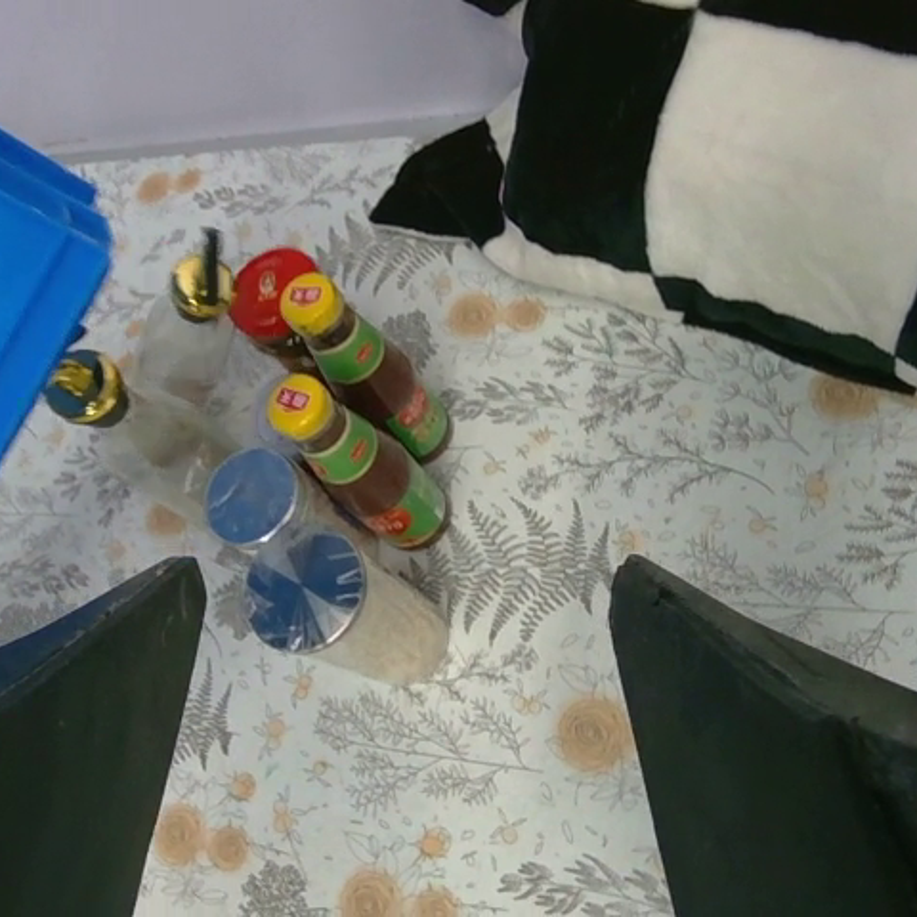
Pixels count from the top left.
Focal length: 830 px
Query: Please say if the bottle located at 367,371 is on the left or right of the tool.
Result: left
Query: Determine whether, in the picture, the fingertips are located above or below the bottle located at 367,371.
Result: below
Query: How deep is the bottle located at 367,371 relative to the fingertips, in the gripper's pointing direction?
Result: 276mm
